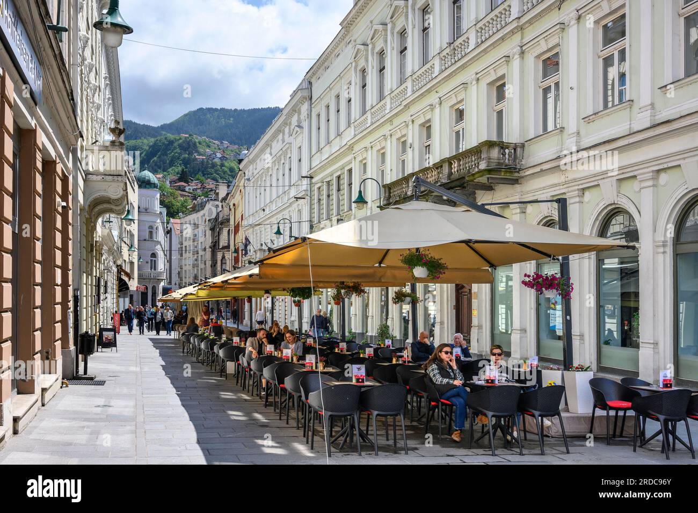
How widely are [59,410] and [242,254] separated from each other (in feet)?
183

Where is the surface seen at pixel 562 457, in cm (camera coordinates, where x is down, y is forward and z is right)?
(251, 913, 266)

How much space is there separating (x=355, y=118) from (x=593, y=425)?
88.6 feet

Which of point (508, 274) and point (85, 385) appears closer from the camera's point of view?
point (85, 385)

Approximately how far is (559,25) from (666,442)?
42.5ft

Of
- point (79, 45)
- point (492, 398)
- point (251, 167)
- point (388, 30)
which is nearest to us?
point (492, 398)

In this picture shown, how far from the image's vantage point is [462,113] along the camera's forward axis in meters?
24.8

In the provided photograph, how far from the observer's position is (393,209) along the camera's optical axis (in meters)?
9.99

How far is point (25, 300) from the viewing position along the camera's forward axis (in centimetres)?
1131

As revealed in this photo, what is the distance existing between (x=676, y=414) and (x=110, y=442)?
7.24 metres

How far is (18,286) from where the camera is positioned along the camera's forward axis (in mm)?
11188

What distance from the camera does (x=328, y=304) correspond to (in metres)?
39.9

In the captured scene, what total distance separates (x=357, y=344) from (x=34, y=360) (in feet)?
33.6

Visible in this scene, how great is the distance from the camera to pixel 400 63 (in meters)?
30.0

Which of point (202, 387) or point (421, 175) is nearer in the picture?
point (202, 387)

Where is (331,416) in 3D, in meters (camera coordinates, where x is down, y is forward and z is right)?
(2.08, 9.50, -0.23)

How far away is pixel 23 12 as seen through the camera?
379 inches

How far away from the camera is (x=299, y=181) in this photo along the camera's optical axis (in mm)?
47188

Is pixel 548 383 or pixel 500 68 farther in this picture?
pixel 500 68

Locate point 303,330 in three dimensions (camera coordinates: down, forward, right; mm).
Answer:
(4583, 45625, -2860)

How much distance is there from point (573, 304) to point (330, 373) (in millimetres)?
8504

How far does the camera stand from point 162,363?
23578 mm

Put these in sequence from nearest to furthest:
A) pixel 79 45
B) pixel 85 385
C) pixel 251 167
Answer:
1. pixel 85 385
2. pixel 79 45
3. pixel 251 167
